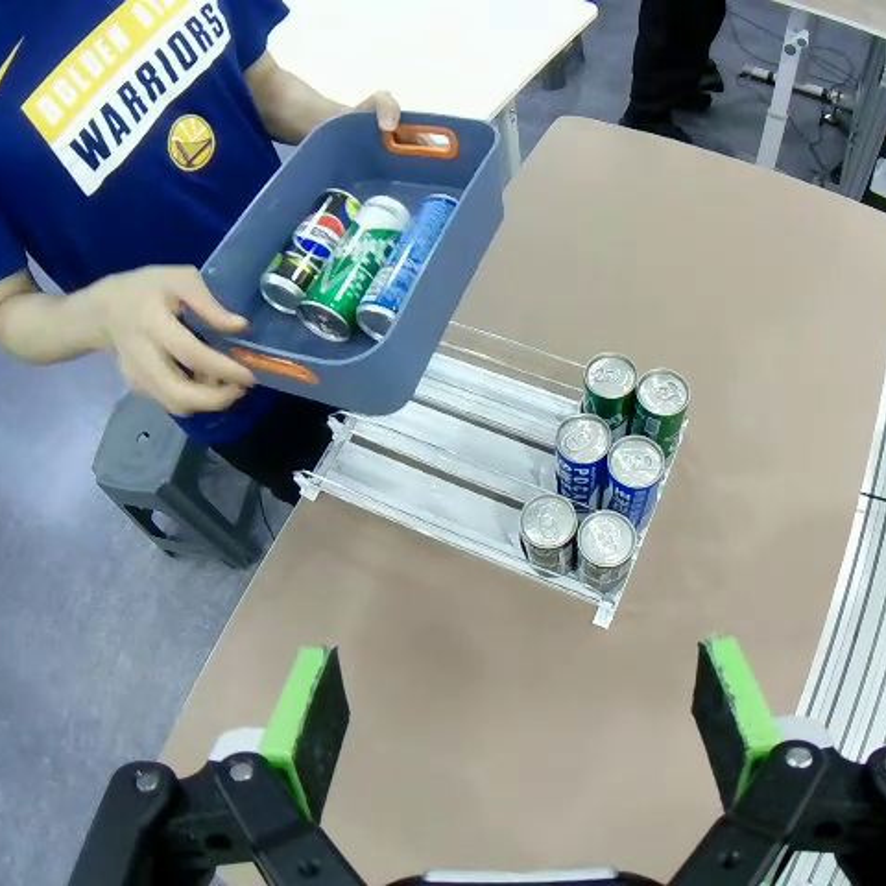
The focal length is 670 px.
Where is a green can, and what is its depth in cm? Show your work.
Pixel: (663, 395)
Edge pixels: (635, 406), (684, 415)
Apparent size = √((684 − 635)² + (415 − 406)²) = 50 px
True size ≈ 4.7 cm
Depth = focal length × true size / apparent size = 670 × 4.7 / 50 = 63.0 cm
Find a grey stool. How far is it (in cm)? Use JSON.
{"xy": [146, 466], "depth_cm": 132.1}
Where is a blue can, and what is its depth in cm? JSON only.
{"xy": [381, 305], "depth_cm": 50.3}
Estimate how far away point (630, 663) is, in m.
0.645
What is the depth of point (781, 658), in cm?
63.3
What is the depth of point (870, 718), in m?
0.709
